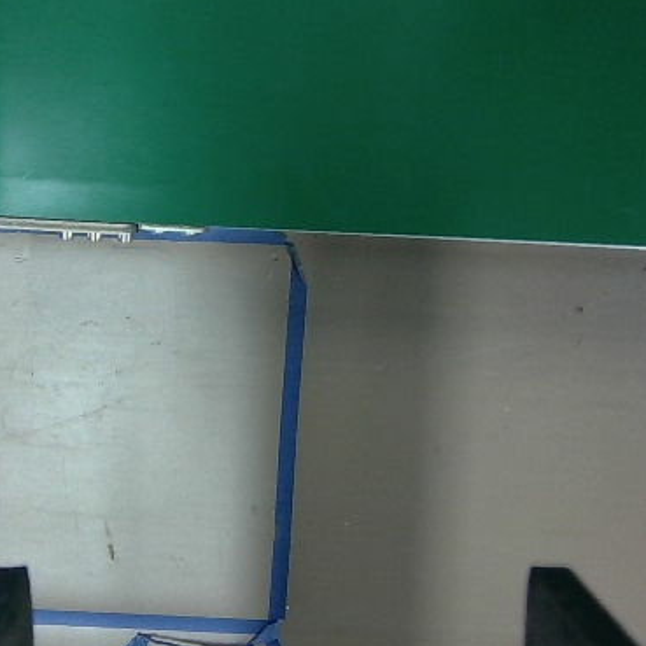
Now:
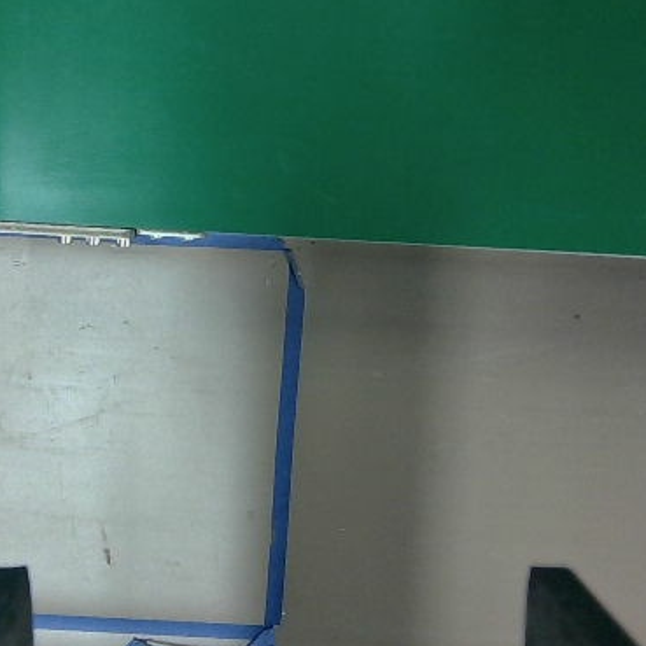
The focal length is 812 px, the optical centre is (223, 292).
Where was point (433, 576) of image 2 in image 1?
[437, 570]
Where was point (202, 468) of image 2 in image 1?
[205, 463]
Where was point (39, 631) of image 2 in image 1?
[42, 627]
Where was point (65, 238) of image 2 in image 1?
[66, 234]
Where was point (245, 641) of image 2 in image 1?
[250, 636]
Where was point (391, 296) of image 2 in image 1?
[393, 290]
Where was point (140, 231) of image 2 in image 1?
[142, 226]
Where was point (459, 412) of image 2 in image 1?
[462, 405]
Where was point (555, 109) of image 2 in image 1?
[557, 100]
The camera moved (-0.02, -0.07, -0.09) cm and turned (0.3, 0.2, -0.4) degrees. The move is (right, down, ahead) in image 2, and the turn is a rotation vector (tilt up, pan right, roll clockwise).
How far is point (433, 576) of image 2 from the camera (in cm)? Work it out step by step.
In image 1: (437, 570)
Lens distortion: small
Corrected for the turn = (437, 570) rotated by (-0.3, -0.2, 0.4) degrees = (432, 576)
Parallax in x = 432 - 433 = -1 px, too small to triangulate
Depth by eye ≈ 48.6 cm
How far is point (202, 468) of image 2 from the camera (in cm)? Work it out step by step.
In image 1: (205, 463)
Lens distortion: small
Corrected for the turn = (205, 463) rotated by (-0.3, -0.2, 0.4) degrees = (201, 467)
Parallax in x = 201 - 202 = -1 px, too small to triangulate
Depth by eye ≈ 47.5 cm
